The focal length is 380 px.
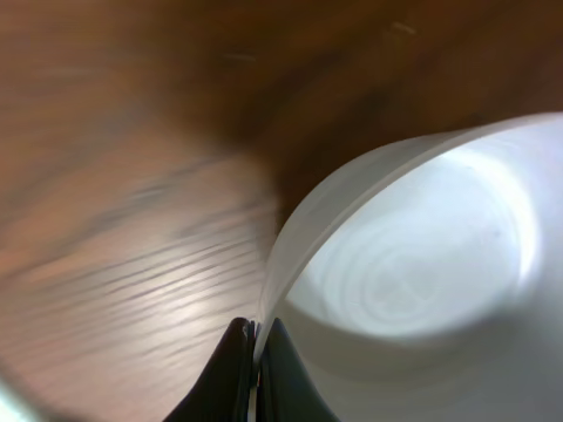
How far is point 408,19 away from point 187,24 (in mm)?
68

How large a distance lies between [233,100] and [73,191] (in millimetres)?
66

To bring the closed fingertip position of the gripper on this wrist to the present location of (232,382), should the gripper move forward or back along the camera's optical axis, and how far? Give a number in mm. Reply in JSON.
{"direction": "back", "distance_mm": 33}

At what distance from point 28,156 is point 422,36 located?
0.136m

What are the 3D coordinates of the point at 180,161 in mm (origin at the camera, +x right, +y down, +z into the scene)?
(-35, -17, 129)

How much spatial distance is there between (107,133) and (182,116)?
0.086ft

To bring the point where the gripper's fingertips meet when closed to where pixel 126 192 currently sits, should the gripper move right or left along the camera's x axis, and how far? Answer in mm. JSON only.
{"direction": "left", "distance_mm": 48}

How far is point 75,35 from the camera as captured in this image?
0.114 m

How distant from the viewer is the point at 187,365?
0.159 meters

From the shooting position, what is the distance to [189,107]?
0.123 metres

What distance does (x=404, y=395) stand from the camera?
5.89 inches

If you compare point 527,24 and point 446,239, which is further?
point 446,239

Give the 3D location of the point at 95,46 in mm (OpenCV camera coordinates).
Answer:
(-59, -52, 115)

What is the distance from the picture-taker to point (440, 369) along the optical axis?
0.497 ft

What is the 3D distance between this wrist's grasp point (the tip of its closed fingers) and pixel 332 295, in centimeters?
5.9

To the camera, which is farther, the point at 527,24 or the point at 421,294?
the point at 421,294

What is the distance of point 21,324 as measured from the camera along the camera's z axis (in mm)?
148

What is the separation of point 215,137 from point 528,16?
104 mm

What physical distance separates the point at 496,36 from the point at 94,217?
0.147 meters

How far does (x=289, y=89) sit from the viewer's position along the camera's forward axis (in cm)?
12.4

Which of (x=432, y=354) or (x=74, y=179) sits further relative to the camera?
(x=432, y=354)

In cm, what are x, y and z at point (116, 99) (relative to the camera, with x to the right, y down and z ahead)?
(-5.4, -3.7, 12.1)

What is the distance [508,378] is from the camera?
0.143 meters

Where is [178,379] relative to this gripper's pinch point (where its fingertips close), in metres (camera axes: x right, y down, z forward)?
(-0.037, 0.038, 0.067)

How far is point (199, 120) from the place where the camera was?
0.125 meters
